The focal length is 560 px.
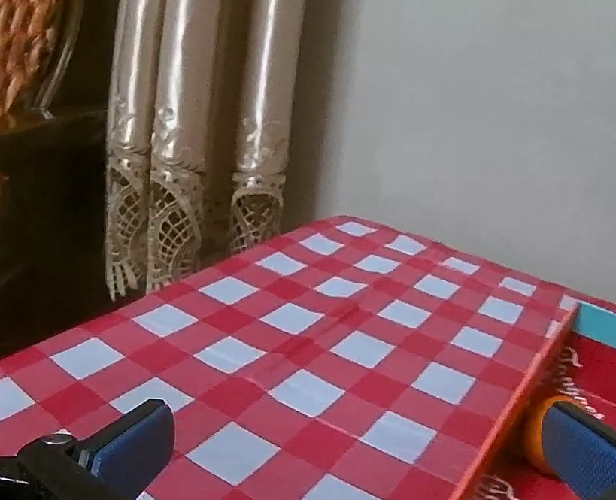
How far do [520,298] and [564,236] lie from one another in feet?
0.380

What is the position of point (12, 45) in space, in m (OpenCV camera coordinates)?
(-0.400, -0.273, 0.643)

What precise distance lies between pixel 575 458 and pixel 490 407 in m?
0.189

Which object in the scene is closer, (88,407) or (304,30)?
(88,407)

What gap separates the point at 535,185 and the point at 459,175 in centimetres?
7.9

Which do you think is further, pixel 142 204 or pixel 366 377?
pixel 142 204

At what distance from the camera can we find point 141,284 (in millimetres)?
610

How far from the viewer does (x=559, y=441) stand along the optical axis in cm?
12.1

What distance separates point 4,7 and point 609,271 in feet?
2.749

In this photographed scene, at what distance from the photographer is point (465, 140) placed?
54.1 cm

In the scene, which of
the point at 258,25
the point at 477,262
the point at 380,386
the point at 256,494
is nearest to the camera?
the point at 256,494

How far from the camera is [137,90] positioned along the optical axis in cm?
54.5

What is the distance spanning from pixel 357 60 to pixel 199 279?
31.9cm

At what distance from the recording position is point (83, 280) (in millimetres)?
661

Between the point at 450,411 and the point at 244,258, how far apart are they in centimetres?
21.6

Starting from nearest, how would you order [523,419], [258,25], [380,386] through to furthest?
1. [523,419]
2. [380,386]
3. [258,25]

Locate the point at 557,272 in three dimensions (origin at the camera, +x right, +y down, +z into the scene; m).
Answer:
(0.246, 0.021, 0.517)

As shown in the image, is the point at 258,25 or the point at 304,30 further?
the point at 304,30

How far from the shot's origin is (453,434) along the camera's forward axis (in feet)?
0.884

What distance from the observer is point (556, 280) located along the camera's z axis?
1.705 ft

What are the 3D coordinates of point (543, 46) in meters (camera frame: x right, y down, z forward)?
(0.218, -0.195, 0.474)

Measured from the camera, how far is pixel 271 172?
597 mm

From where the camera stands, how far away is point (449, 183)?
22.08 inches
